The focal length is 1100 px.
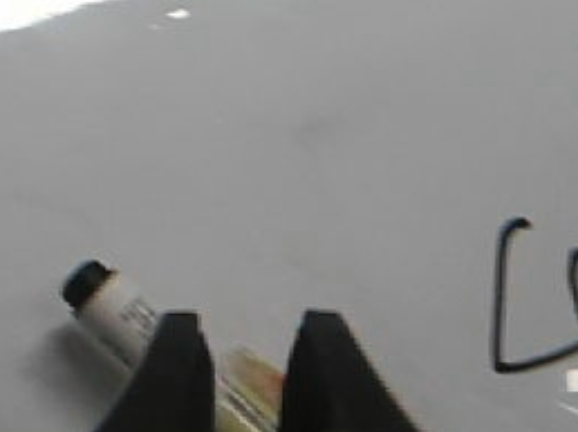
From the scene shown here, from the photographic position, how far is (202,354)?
0.336ft

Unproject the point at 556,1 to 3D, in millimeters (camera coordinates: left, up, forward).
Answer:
(-91, 73, 372)

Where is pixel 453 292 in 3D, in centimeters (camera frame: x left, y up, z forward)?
(-4.9, -2.2, 33.8)

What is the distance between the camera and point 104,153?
320 millimetres

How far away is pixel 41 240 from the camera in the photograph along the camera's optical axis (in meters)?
0.309

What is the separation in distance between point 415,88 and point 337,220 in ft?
0.172

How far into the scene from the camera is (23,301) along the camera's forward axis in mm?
304

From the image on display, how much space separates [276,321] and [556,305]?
0.088 metres

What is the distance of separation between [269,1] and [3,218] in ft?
0.353

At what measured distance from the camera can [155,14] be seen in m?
0.334

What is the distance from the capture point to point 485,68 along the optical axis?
1.179 ft

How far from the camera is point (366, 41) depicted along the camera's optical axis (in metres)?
0.351

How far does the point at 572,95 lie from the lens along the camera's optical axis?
365 mm

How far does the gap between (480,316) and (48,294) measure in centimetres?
12.7

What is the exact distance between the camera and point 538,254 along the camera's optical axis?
1.141ft

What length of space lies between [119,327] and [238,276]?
0.049m

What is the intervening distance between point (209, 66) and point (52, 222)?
68mm

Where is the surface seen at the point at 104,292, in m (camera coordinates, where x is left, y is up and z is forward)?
(0.047, -0.019, 0.285)
